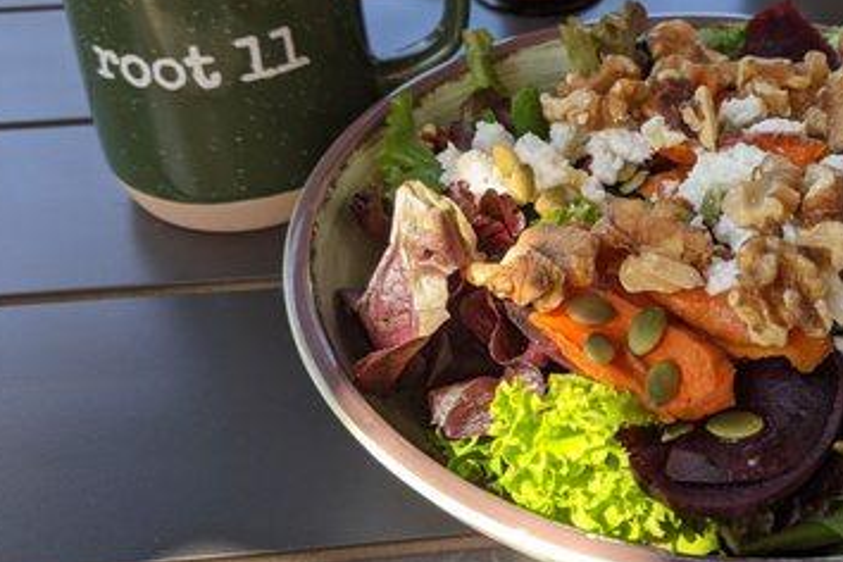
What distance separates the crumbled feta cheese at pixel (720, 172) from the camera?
46 cm.
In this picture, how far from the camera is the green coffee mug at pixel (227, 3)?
48 cm.
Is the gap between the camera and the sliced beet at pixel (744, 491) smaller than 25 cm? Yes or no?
No.
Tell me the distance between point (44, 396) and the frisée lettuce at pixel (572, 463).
16 cm.
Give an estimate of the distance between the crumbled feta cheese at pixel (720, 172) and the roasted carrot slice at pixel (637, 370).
6 cm.
